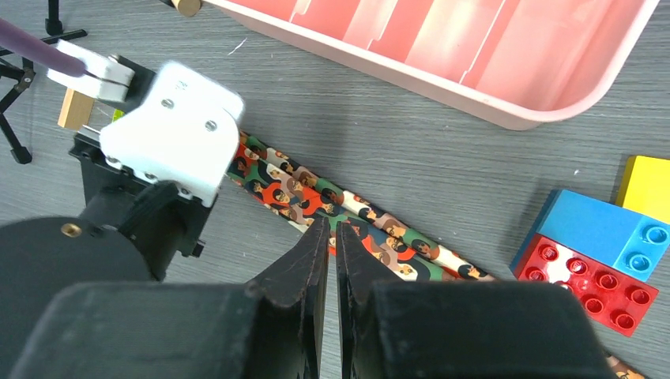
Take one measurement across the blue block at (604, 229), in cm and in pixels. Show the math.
True size: about 3.1 cm
Opposite edges: (592, 257), (616, 206)
Size in pixels = sqrt((616 - 592)^2 + (257 - 206)^2) = 56 px
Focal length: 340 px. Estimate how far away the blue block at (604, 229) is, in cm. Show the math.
Depth = focal length * true size / size in pixels = 340 * 3.1 / 56 = 18.8 cm
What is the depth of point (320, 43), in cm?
21.5
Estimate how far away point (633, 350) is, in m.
0.221
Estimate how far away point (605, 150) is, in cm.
22.8
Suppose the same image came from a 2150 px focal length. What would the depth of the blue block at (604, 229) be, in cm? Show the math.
Depth = focal length * true size / size in pixels = 2150 * 3.1 / 56 = 119.0 cm
